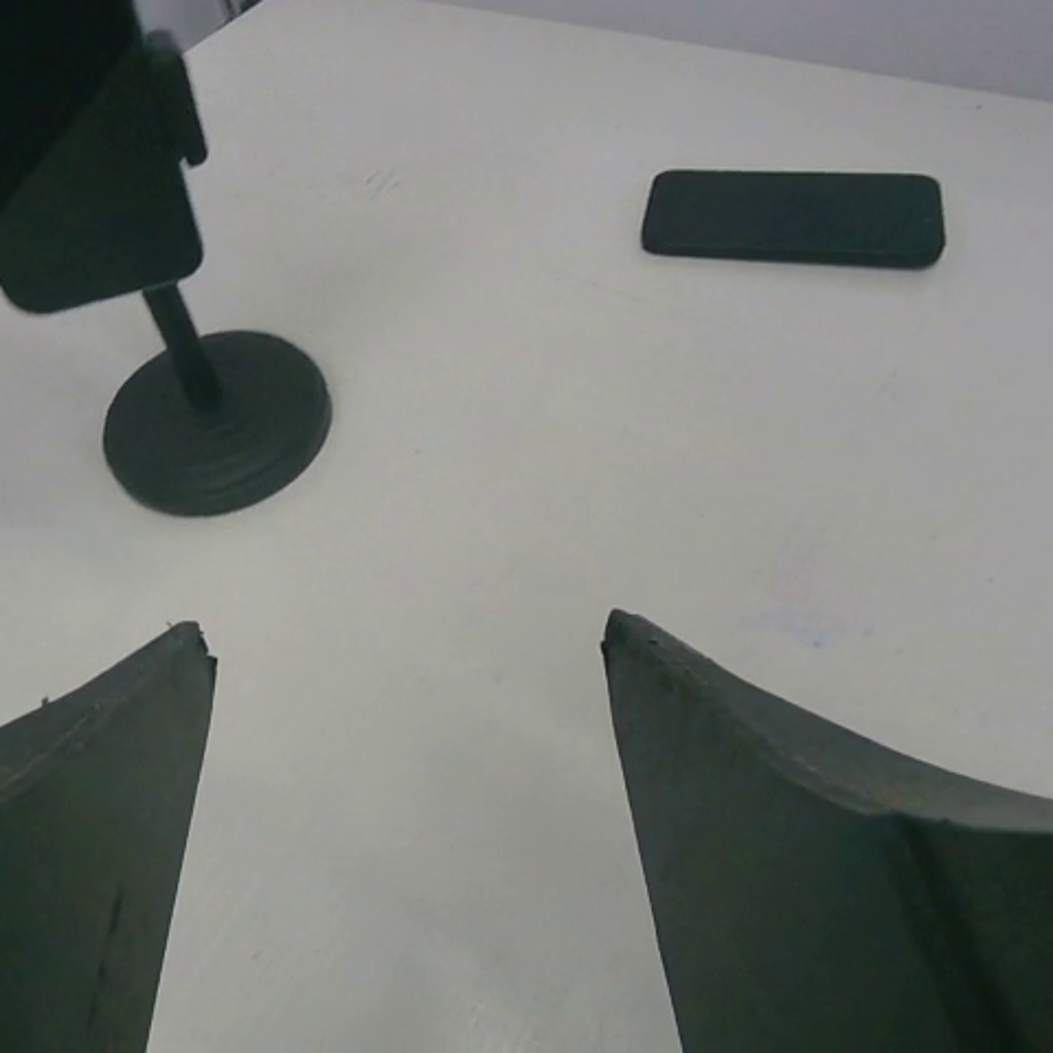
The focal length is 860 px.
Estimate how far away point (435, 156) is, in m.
0.54
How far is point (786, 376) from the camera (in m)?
0.39
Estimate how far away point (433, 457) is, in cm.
39.2
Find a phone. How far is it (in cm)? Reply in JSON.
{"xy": [788, 218], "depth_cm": 44.7}
